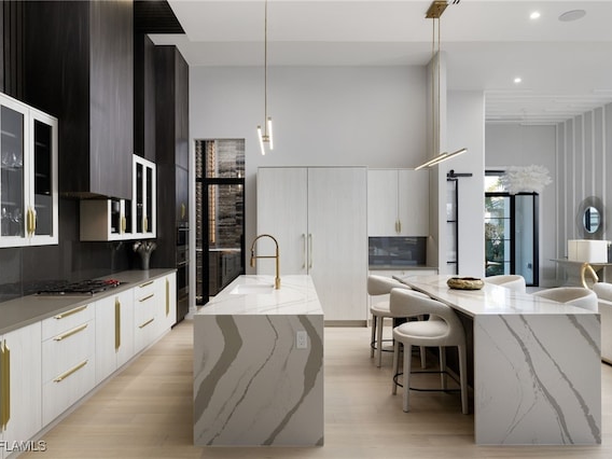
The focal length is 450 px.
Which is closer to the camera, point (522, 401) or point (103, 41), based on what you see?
point (522, 401)

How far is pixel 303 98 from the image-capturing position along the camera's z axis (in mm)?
6159

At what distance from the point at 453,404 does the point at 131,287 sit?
2.82 m

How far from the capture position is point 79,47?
131 inches

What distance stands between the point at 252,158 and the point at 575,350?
4.58 m

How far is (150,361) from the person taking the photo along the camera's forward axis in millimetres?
4287

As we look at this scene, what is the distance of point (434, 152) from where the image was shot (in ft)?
19.0

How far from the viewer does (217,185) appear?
20.7ft

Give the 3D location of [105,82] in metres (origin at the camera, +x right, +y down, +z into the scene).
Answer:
(-1.58, -1.15, 3.58)

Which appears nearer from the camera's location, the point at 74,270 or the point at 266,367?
the point at 266,367

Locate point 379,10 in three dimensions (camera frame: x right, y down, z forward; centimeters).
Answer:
(74, -221, 453)

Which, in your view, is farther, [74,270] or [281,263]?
[281,263]

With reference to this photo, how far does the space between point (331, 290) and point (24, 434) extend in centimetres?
371

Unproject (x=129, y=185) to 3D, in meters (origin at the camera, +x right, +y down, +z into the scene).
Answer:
(-1.65, -0.41, 4.26)

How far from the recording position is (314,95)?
6163 mm

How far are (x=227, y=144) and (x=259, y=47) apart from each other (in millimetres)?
1368

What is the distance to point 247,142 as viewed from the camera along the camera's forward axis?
6158mm

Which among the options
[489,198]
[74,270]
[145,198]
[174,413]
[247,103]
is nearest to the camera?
[174,413]

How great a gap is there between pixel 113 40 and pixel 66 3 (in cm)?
46

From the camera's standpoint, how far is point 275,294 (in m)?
3.26

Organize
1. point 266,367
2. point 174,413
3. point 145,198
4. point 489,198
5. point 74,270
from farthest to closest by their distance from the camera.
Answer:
point 489,198 > point 145,198 > point 74,270 > point 174,413 > point 266,367

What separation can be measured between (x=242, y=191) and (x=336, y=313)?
6.91ft

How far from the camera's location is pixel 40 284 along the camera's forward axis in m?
3.50
